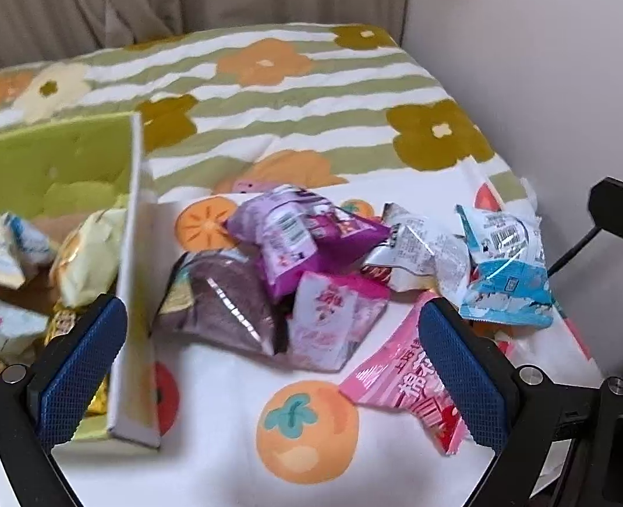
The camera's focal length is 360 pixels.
(1) Can you tell if the green-lined box @ (53, 157) is more than 700mm away from the camera?
Solution: No
(2) Can you tell if the cloth @ (309, 483) is more than 590mm away from the camera?
Solution: No
(3) Can you tell if pixel (275, 32) is more than 500mm away from the camera?
Solution: Yes
